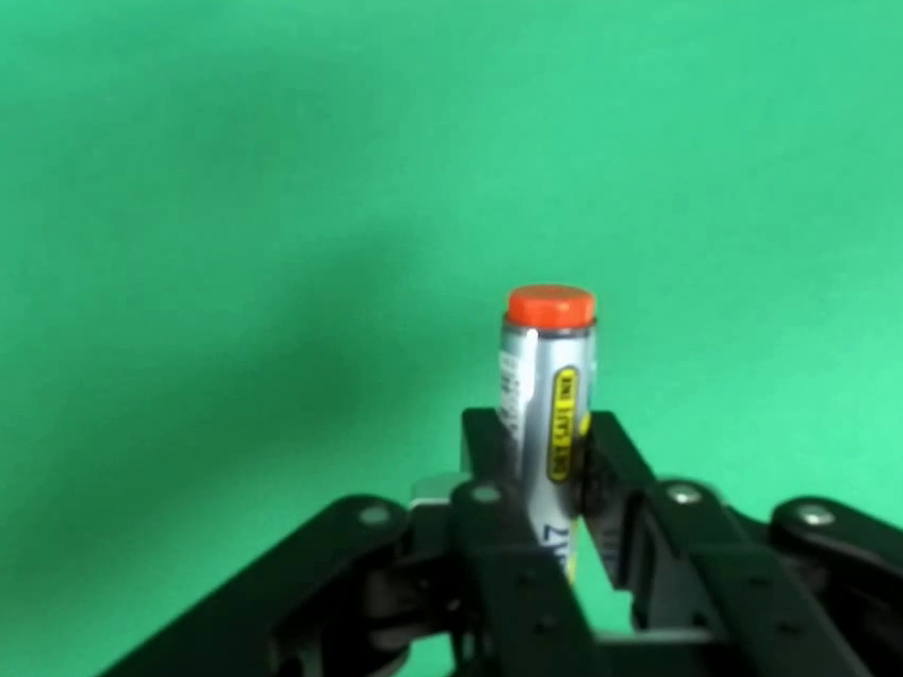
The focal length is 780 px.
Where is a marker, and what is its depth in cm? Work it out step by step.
Pixel: (553, 359)
Opposite edges: (507, 431), (585, 431)
Apparent size = 585 - 507 = 78 px
Physical size: about 1.6 cm
Distance = focal length * physical size / apparent size = 780 * 1.6 / 78 = 16.0 cm
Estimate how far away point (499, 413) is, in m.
0.160
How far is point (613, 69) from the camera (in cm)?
25.8
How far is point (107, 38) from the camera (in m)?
0.245
